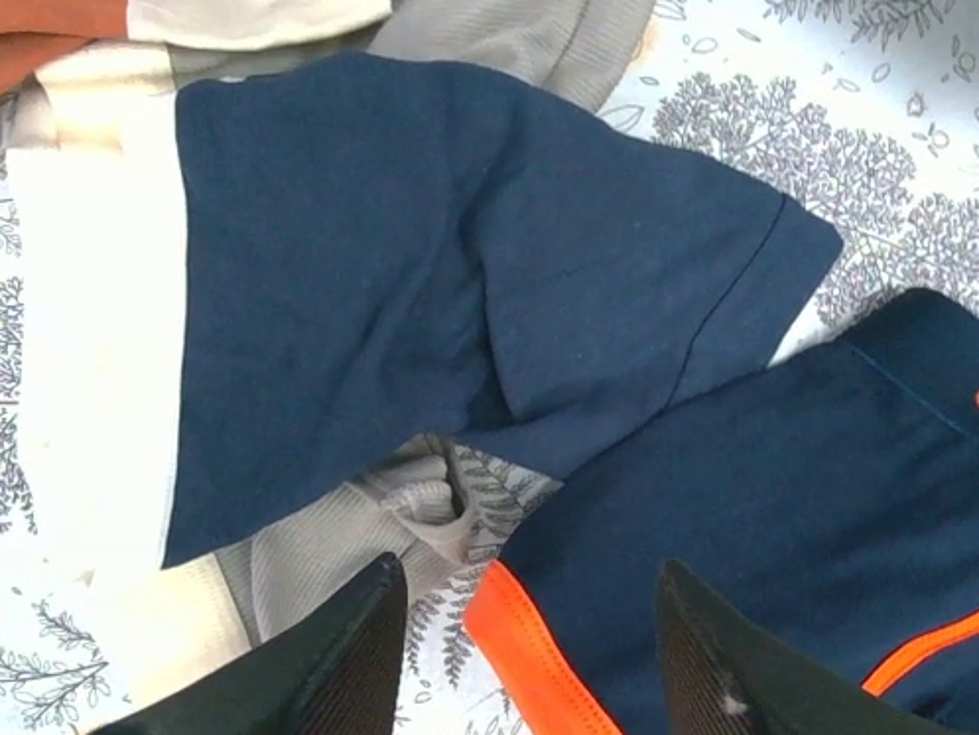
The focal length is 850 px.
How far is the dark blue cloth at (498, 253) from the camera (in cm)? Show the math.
Real size ≈ 17.1 cm
Opposite edges: (188, 323), (774, 191)
Apparent size = √((774 - 188)² + (323 - 191)²) = 601 px
Distance = focal length × real size / apparent size = 850 × 17.1 / 601 = 24.2 cm
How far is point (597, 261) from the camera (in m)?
0.243
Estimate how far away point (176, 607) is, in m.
0.251
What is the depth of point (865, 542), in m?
0.256
